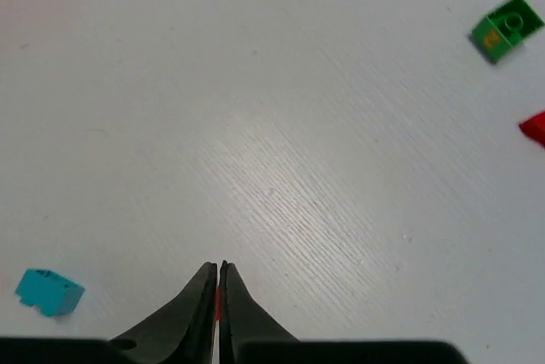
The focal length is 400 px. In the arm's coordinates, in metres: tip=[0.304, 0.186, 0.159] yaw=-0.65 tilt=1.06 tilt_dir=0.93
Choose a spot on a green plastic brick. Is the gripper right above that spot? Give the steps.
Green plastic brick: at (507, 27)
Going straight down, the gripper lands at: (231, 285)
Error right in the picture ≈ 0.203 m
Error up in the picture ≈ 0.189 m
Picture right, in the arm's axes = (cos(yaw), sin(yaw)) = (cos(-0.65), sin(-0.65)) = (0.796, -0.605)
Picture up, in the arm's axes = (-sin(yaw), cos(yaw)) = (0.605, 0.796)
Move = error right * picture right + error up * picture up = 0.203 * (0.796, -0.605) + 0.189 * (0.605, 0.796) = (0.276, 0.028) m
New position = tip + move = (0.304, 0.186) + (0.276, 0.028) = (0.580, 0.214) m
Distance to move = sqrt(0.276^2 + 0.028^2) = 0.277 m
Lined up (within 0.02 m)? 0.277 >= 0.02, so no
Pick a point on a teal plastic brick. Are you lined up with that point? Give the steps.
Teal plastic brick: at (48, 291)
Going straight down, the gripper lands at: (231, 285)
Error right in the picture ≈ -0.122 m
Error up in the picture ≈ -0.006 m
Picture right, in the arm's axes = (cos(yaw), sin(yaw)) = (cos(-0.65), sin(-0.65)) = (0.796, -0.605)
Picture up, in the arm's axes = (-sin(yaw), cos(yaw)) = (0.605, 0.796)
Move = error right * picture right + error up * picture up = -0.122 * (0.796, -0.605) + (-0.006) * (0.605, 0.796) = (-0.101, 0.069) m
New position = tip + move = (0.304, 0.186) + (-0.101, 0.069) = (0.203, 0.255) m
Distance to move = sqrt((-0.101)^2 + 0.069^2) = 0.122 m
Lined up (within 0.02 m)? 0.122 >= 0.02, so no
